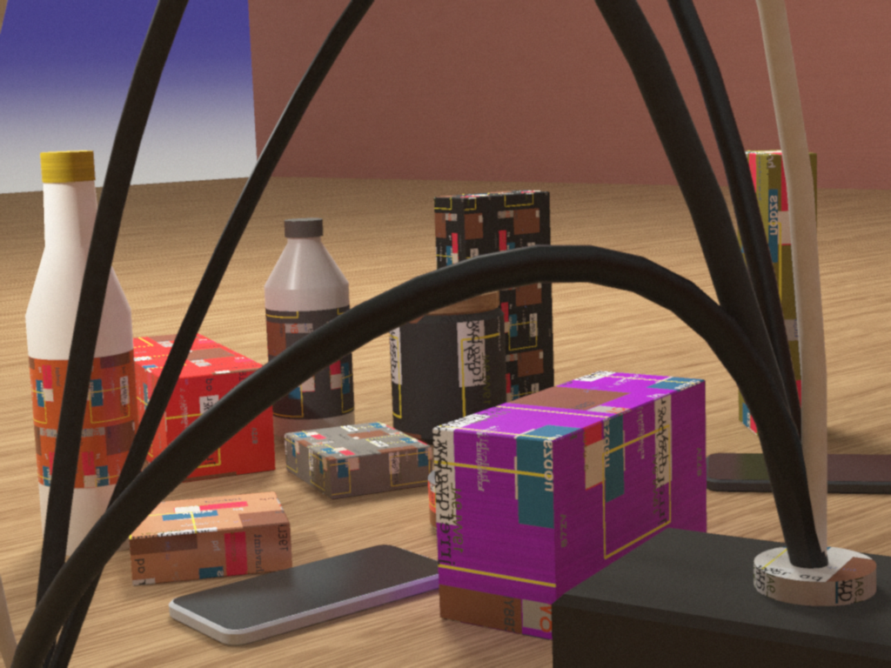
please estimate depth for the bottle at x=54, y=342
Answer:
Approximately 84 cm
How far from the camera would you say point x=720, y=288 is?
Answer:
Approximately 29 cm
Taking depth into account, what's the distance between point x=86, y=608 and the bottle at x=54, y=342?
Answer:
Approximately 42 cm
